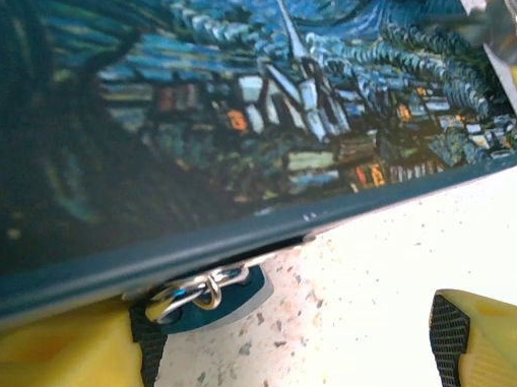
### Which way is the key at column 492, row 26, left or right of the gripper jaws?
right

### With 2.1 centimeters more along my pointing direction, would I still be short of the key at column 492, row 26? Yes or no?
no

### Wrist camera view: which way, up or down, to aim the gripper at the key at column 492, row 26?
up

